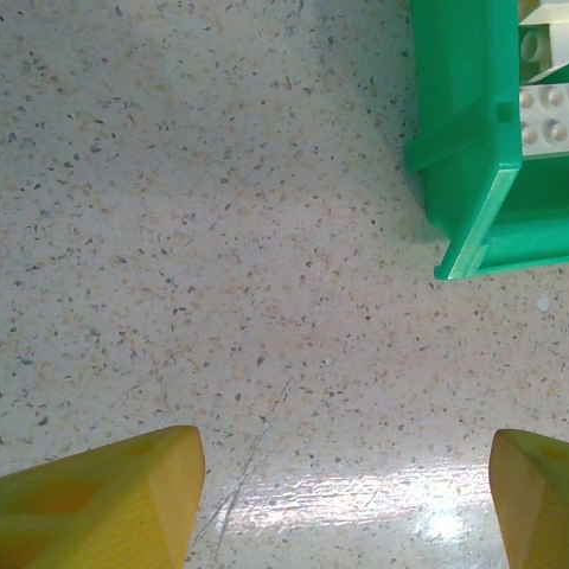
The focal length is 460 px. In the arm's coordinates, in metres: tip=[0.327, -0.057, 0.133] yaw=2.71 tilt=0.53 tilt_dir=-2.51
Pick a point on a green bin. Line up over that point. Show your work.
Green bin: pixel (470, 154)
Going straight down, the gripper lands at: (274, 354)
Error right in the picture ≈ 0.062 m
Error up in the picture ≈ 0.080 m
Picture right, in the arm's axes = (cos(yaw), sin(yaw)) = (cos(2.71), sin(2.71)) = (-0.908, 0.418)
Picture up, in the arm's axes = (-sin(yaw), cos(yaw)) = (-0.418, -0.908)
Move = error right * picture right + error up * picture up = 0.062 * (-0.908, 0.418) + 0.080 * (-0.418, -0.908) = (-0.090, -0.047) m
Goal = tip + move = (0.327, -0.057) + (-0.090, -0.047) = (0.237, -0.104) m
Length of the move = sqrt((-0.090)^2 + (-0.047)^2) = 0.102 m
Lined up already (within 0.02 m)? 0.102 >= 0.02, so no
